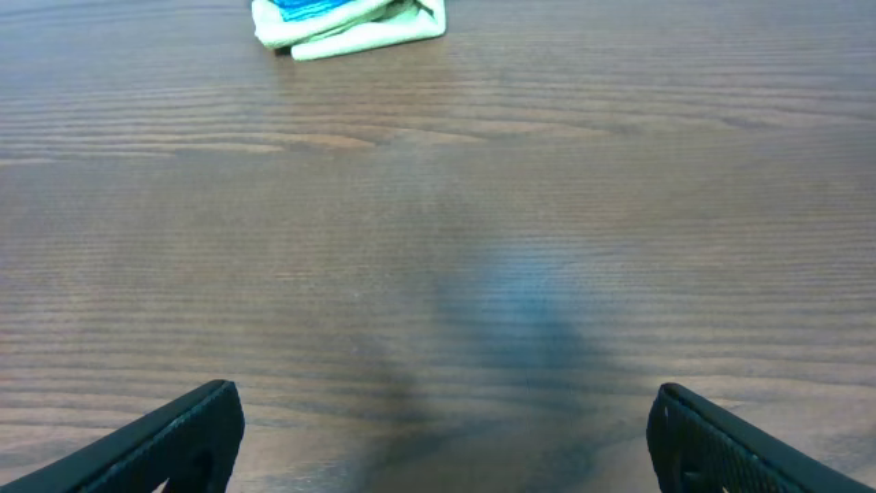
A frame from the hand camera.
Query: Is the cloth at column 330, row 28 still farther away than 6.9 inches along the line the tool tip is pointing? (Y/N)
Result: Y.
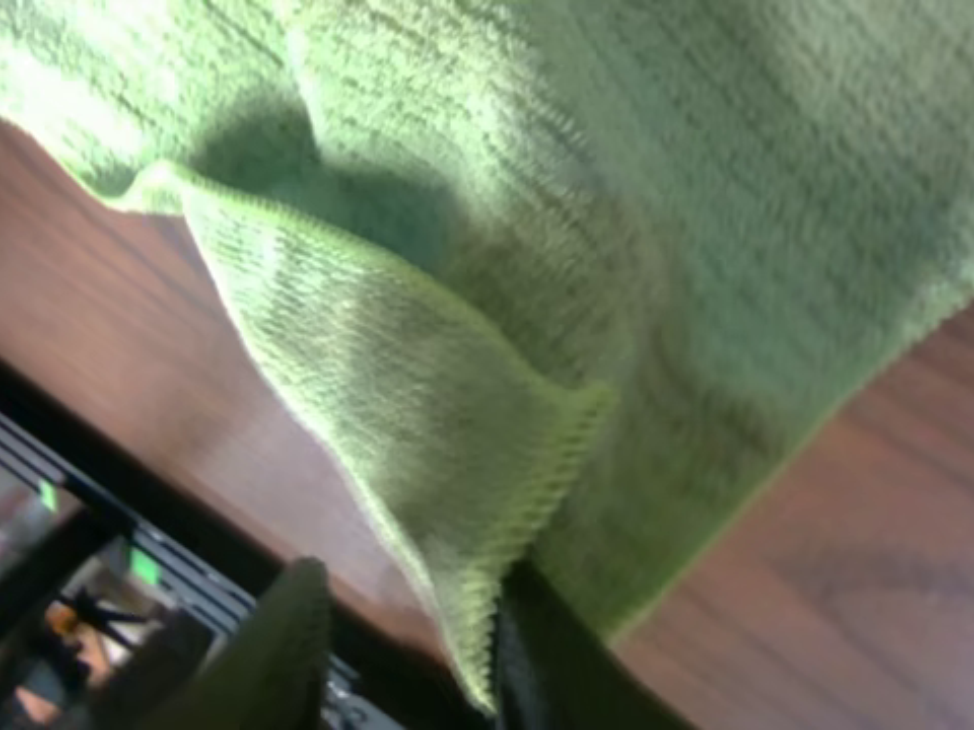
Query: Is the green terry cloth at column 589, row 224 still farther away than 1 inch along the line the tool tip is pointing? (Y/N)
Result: Y.
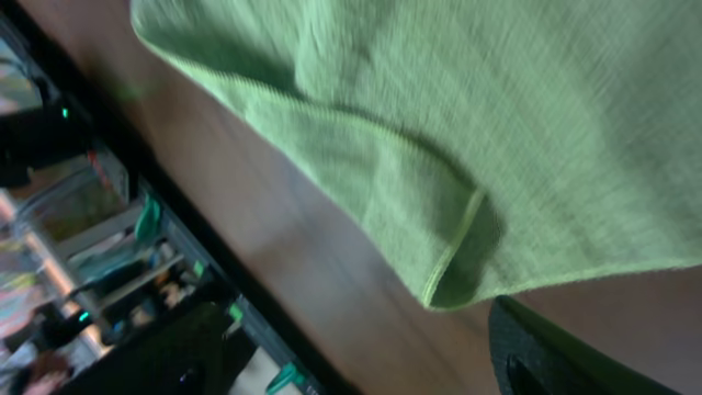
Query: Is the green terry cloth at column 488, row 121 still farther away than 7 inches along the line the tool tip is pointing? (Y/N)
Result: N.
